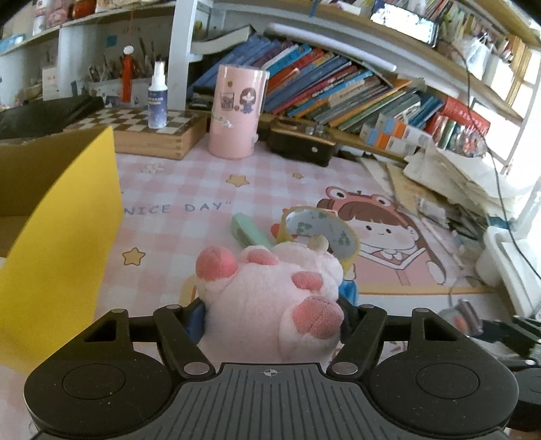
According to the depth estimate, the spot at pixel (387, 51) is 49.0 cm from the camera.
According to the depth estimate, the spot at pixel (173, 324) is 8.3 cm from the camera.
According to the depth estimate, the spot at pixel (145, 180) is 33.4 cm from the camera.
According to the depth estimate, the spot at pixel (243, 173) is 39.5 cm from the camera.
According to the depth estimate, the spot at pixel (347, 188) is 43.1 cm from the camera.
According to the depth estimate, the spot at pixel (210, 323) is 11.0 cm from the camera.
